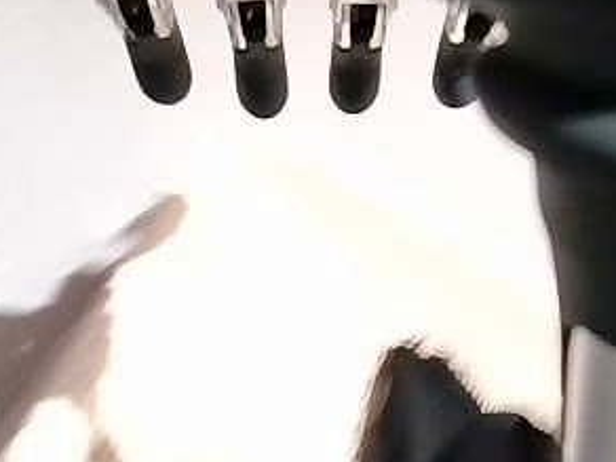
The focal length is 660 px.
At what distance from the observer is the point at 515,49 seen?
0.06 metres

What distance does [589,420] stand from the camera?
7.8 cm

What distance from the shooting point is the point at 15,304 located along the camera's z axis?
30.9 centimetres

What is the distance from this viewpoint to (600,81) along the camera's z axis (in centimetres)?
5.6
